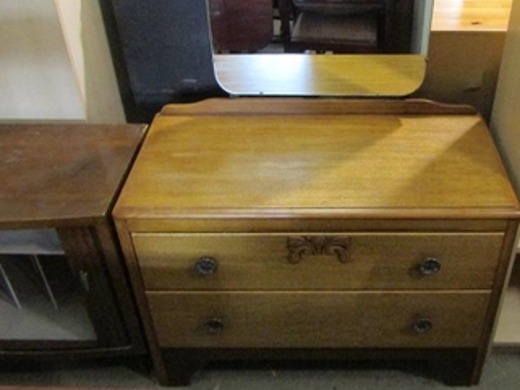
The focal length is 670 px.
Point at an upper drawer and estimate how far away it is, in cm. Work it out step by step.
Position in the image: (318, 262)
Opposite edges: (140, 262), (496, 259)
Size in the image = √((496 - 140)² + (262 - 259)²) = 356 px
Actual size ≈ 73.3 cm
Depth = focal length × actual size / size in the image = 670 × 73.3 / 356 = 138.0 cm
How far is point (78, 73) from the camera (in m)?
1.56
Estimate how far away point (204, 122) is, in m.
1.55
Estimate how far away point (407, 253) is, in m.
1.36
